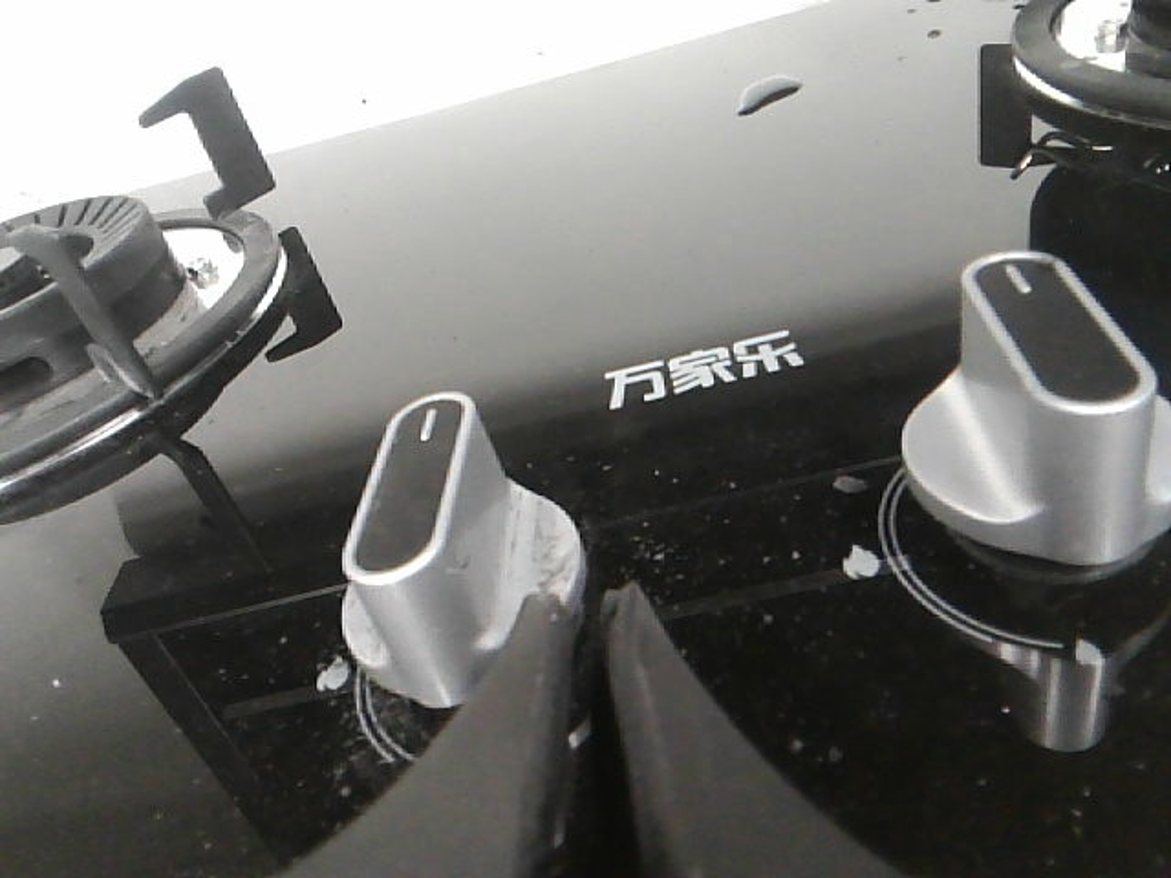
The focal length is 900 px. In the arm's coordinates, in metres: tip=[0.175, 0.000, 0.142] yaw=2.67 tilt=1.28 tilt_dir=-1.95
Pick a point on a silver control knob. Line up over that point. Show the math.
Silver control knob: pixel (441, 546)
Going straight down, the gripper lands at: (643, 795)
Error right in the picture ~ -0.020 m
Error up in the picture ~ 0.020 m
Picture right, in the arm's axes = (cos(yaw), sin(yaw)) = (cos(2.67), sin(2.67)) = (-0.891, 0.454)
Picture up, in the arm's axes = (-sin(yaw), cos(yaw)) = (-0.454, -0.891)
Move = error right * picture right + error up * picture up = -0.020 * (-0.891, 0.454) + 0.020 * (-0.454, -0.891) = (0.009, -0.027) m
Target = tip + move = (0.175, 0.000) + (0.009, -0.027) = (0.184, -0.027) m
Length of the move = sqrt(0.009**2 + (-0.027)**2) = 0.028 m
Already lined up (within 0.02 m)? 0.028 >= 0.02, so no
